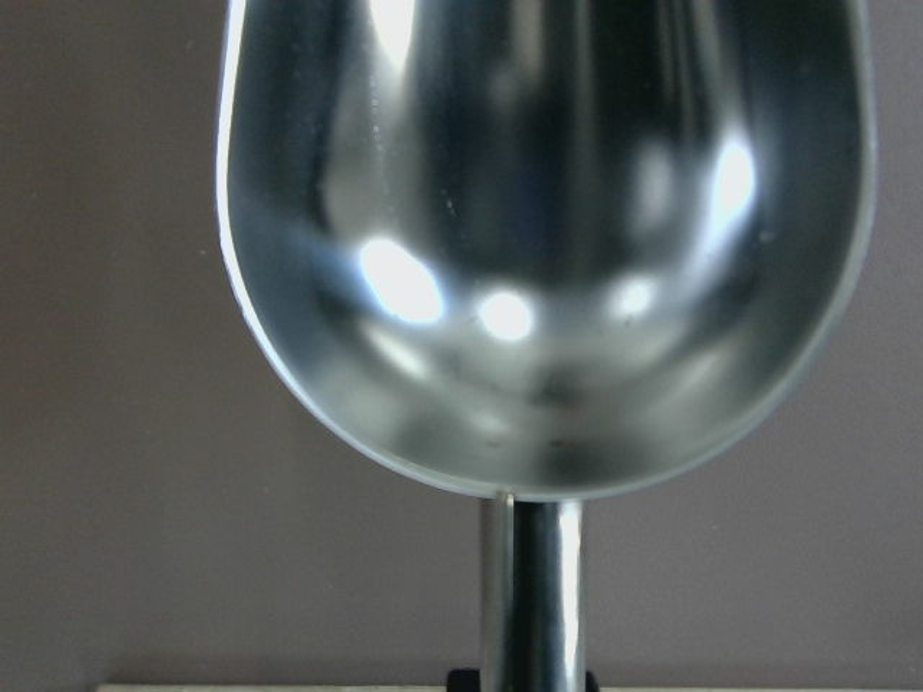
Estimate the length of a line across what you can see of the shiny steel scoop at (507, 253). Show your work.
Physical span ≈ 12.4 cm
Edge pixels: (225, 253), (863, 253)
Apparent span = 863 - 225 = 638 px
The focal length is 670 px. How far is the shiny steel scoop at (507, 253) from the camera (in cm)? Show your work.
Depth = focal length · physical span / apparent span = 670 · 12.4 / 638 = 13.0 cm
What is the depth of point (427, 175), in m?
0.131
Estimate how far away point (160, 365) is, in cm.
22.3
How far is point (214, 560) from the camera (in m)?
0.242
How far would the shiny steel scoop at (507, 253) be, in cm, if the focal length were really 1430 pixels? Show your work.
Depth = focal length · physical span / apparent span = 1430 · 12.4 / 638 = 27.8 cm
